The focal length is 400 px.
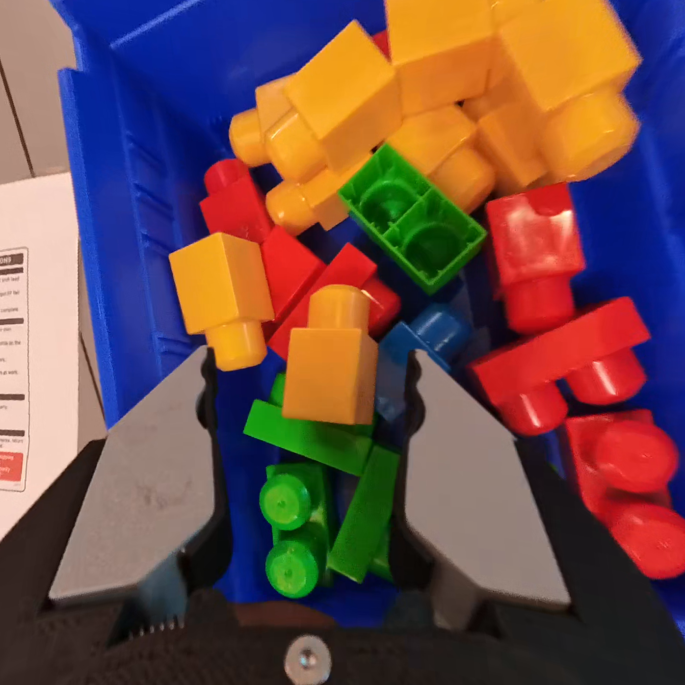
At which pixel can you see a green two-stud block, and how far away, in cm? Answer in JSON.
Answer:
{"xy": [290, 536], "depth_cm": 18.6}

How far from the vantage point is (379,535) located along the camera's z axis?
0.571 ft

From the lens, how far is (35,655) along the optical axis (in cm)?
4.6

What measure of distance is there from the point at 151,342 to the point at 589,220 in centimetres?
20.4

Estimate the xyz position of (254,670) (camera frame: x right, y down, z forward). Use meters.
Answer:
(-0.011, 0.041, 0.044)

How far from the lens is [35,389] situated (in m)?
0.267

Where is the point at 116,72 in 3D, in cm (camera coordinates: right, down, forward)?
(-10.4, -12.0, 18.7)

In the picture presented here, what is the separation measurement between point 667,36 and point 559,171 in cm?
4.2

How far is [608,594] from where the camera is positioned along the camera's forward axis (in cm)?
6.0

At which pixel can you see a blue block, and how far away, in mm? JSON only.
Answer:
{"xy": [428, 338], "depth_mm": 187}

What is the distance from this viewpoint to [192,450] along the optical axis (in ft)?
0.273

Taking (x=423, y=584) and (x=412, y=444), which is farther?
(x=412, y=444)

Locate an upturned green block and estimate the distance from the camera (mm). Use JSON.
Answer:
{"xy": [412, 218], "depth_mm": 191}

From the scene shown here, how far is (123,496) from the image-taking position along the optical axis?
7.0 cm

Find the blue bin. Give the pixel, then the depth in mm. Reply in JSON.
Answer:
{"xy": [147, 200], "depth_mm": 181}

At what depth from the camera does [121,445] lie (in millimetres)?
83

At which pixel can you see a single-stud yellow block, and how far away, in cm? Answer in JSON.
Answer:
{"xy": [328, 374], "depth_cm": 15.8}

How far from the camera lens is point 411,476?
0.263ft

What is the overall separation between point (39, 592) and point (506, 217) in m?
0.194

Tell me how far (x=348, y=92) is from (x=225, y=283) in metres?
0.091
